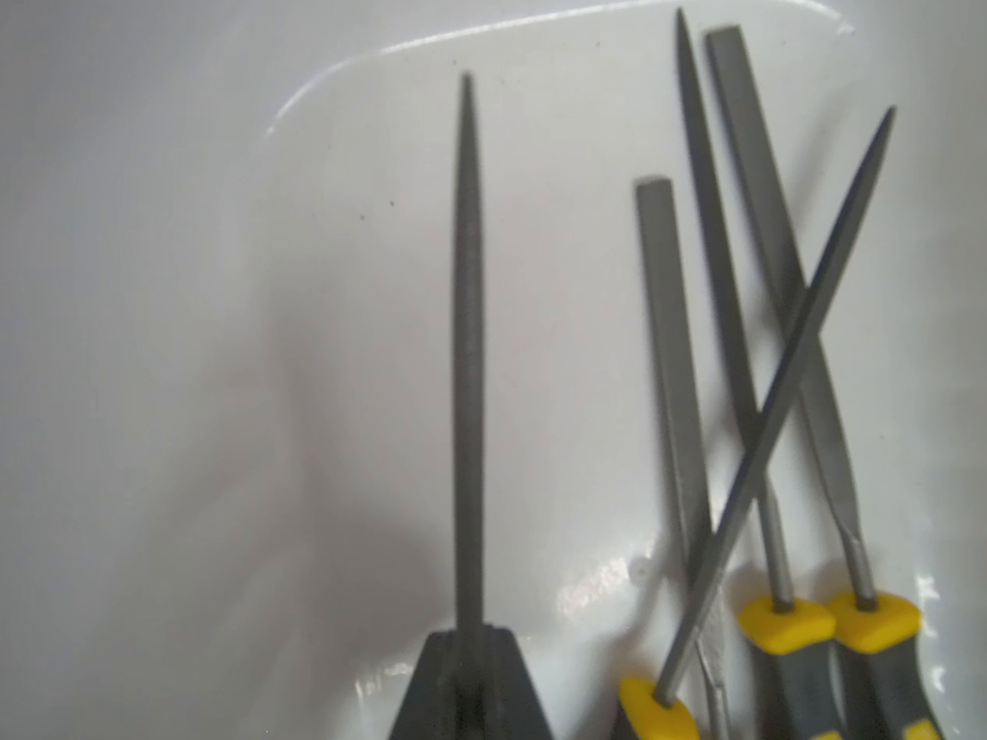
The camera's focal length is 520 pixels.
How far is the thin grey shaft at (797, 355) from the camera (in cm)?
10.7
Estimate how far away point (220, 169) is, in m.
0.097
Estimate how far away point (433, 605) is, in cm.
11.7
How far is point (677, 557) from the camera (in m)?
0.115
